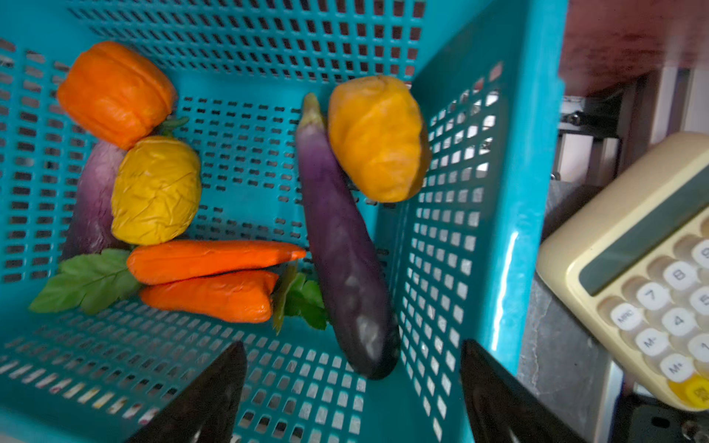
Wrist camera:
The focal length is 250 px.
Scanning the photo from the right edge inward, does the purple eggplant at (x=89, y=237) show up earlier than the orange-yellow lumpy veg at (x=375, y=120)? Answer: no
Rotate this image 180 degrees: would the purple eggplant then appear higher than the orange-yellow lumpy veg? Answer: yes
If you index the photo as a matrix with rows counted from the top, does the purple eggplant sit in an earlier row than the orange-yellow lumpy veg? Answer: no
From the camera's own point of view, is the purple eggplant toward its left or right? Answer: left
